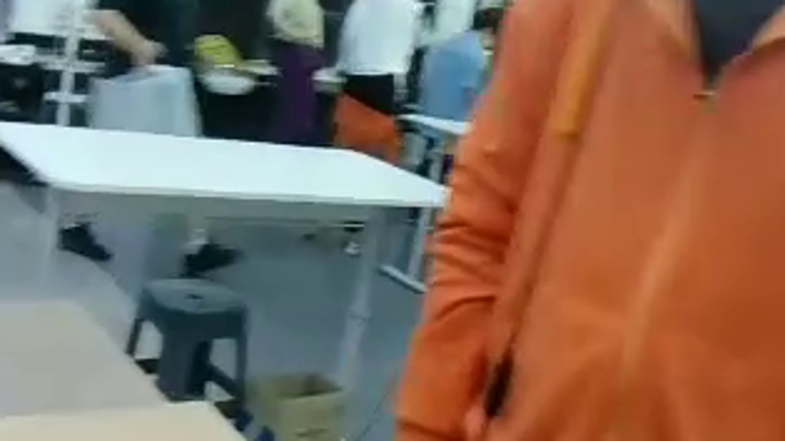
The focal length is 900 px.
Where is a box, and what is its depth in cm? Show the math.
Location: (300, 407)
Edge pixels: (260, 421), (340, 421)
Span in pixels = 340 − 260 = 80 px
Real span ≈ 22.5 cm
Depth = focal length × real span / span in pixels = 900 × 22.5 / 80 = 253.1 cm
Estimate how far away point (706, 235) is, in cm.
52.2
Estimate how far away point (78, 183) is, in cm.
165.7
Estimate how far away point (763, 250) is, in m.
0.505
